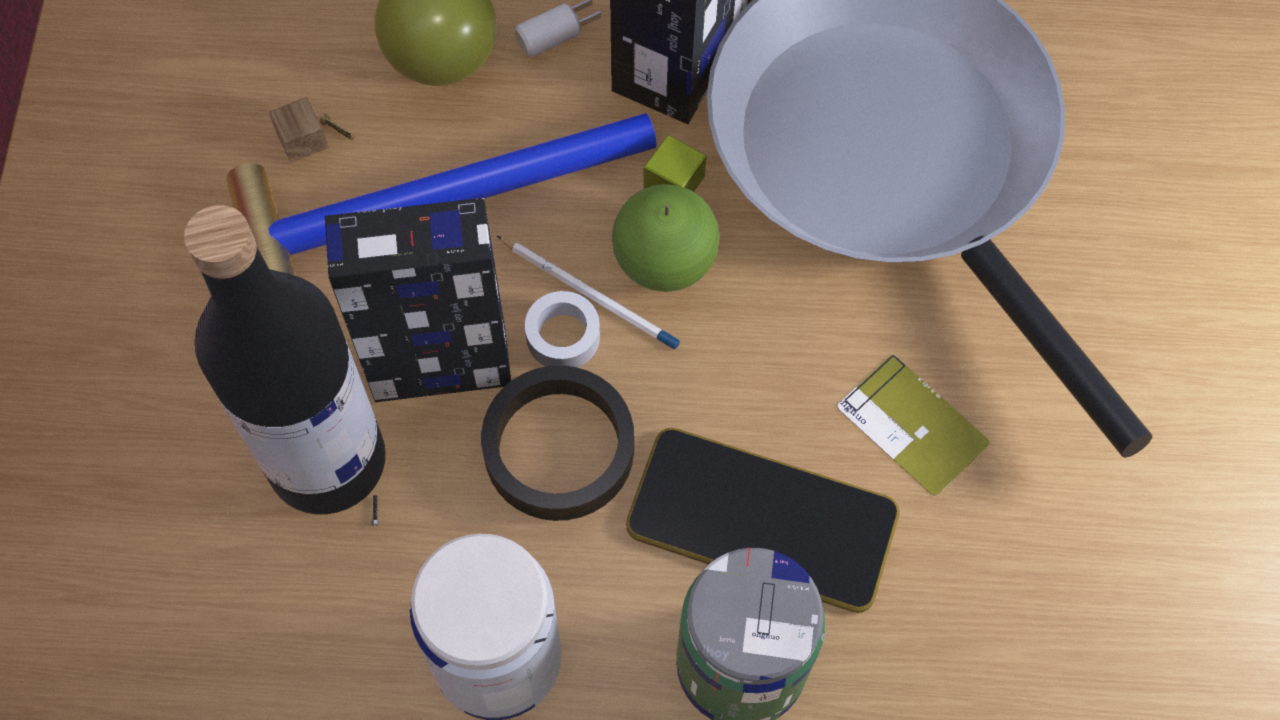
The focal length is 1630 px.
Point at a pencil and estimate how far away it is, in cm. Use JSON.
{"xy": [592, 293], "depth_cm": 107.5}
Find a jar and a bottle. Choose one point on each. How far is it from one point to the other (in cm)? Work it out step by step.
Jar: at (749, 635), depth ≈ 86.7 cm
Bottle: at (283, 371), depth ≈ 83.8 cm
Offset across the image ≈ 28.0 cm
Depth offset = 86.7 - 83.8 = 2.9 cm
Straight-line distance = √(offset across the image² + depth offset²) = √(28.0² + 2.9²) = 28.1 cm
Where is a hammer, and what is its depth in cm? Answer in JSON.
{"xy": [431, 187], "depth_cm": 108.5}
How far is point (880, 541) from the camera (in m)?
1.006
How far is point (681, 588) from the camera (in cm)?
100.2
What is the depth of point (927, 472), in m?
1.033
